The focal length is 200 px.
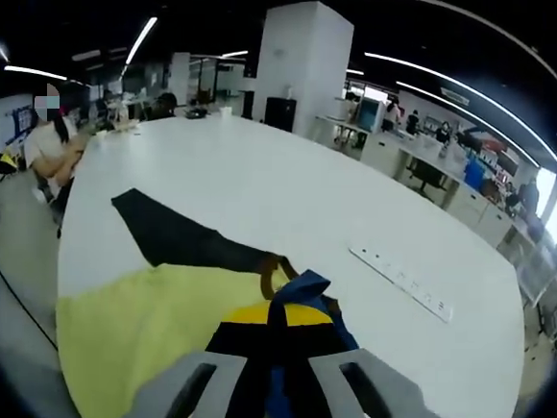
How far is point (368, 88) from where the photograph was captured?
4001 mm

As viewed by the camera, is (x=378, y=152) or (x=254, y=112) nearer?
(x=378, y=152)

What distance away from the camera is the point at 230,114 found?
1.446 meters

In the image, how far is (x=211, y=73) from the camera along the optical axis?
5.194 m

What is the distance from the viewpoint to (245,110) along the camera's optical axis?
3416 mm

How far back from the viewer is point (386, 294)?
1.056ft

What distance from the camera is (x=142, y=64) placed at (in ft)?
12.463

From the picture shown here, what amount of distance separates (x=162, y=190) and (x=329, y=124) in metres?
3.098

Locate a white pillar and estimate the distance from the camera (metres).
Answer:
(301,60), 2.224 metres

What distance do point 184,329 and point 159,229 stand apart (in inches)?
9.10

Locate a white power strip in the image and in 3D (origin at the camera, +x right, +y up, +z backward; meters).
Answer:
(401, 281), at (0.260, -0.150, -0.351)

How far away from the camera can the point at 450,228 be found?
1.870ft

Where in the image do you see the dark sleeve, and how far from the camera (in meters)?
(176, 234), 0.372 meters

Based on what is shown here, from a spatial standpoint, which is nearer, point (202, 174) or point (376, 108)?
point (202, 174)

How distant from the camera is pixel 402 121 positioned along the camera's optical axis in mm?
4967

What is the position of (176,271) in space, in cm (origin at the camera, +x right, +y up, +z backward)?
(-17.1, -10.4, -29.8)

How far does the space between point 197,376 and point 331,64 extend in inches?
131.69

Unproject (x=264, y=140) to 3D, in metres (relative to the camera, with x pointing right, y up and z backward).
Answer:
(-0.070, 0.345, -0.988)

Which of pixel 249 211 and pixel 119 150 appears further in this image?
pixel 119 150

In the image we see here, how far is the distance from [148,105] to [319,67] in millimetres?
4136
